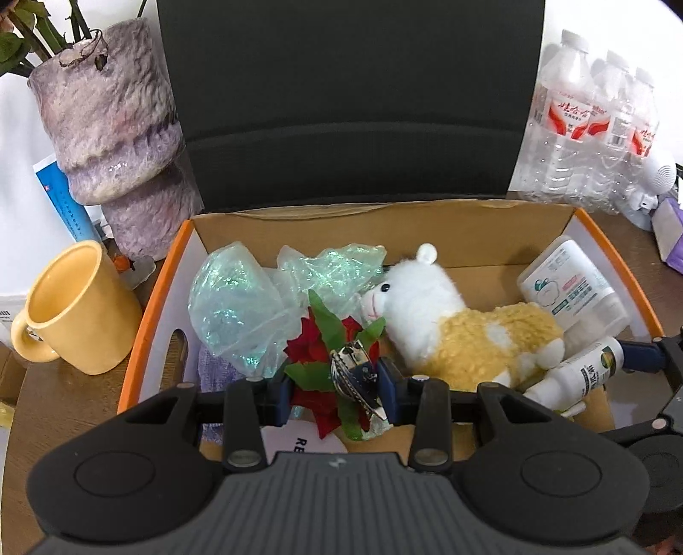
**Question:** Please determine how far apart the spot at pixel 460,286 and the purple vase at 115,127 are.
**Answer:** 313 millimetres

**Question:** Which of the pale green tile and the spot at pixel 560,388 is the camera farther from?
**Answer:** This image doesn't seem to have a pale green tile in it.

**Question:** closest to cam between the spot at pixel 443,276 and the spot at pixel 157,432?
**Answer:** the spot at pixel 157,432

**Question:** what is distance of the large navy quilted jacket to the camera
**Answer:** I'd need a view that shows the large navy quilted jacket, and this one doesn't.

